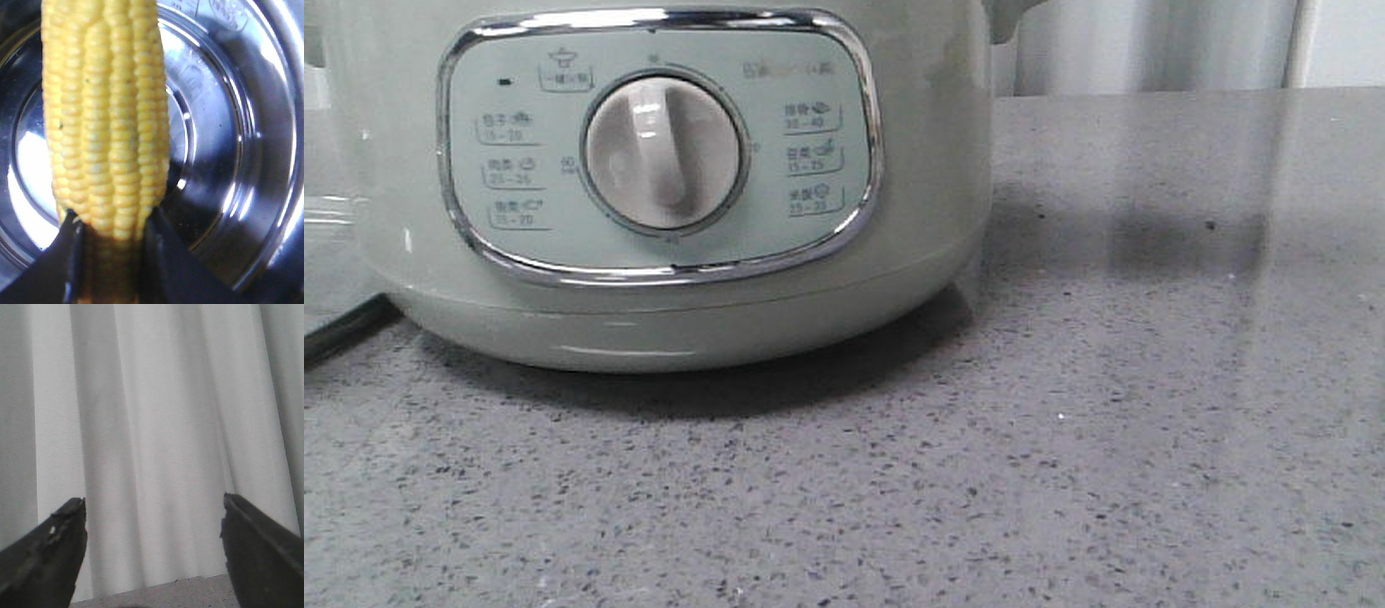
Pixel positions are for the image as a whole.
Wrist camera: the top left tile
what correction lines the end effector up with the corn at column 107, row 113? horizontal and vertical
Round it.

0 centimetres to the left, 5 centimetres up.

